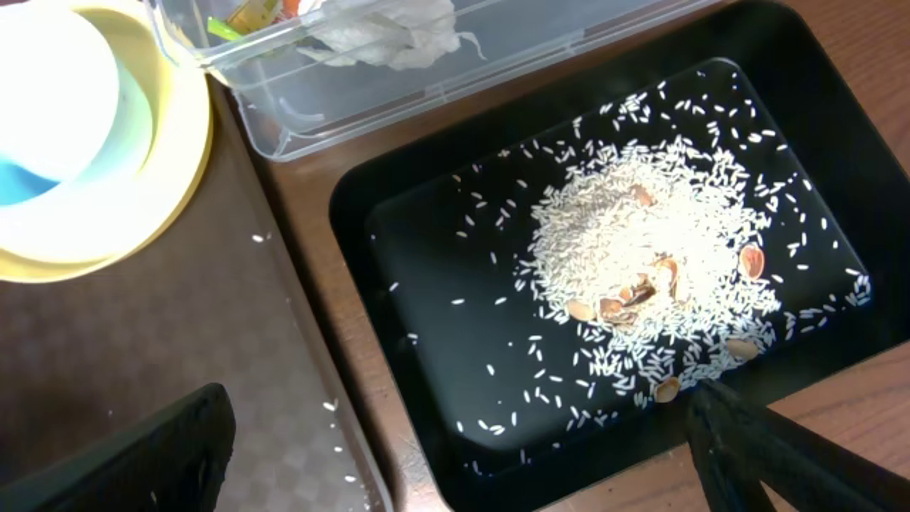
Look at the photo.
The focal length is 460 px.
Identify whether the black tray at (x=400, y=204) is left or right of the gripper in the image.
left
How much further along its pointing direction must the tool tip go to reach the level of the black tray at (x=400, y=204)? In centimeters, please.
19.0 centimeters
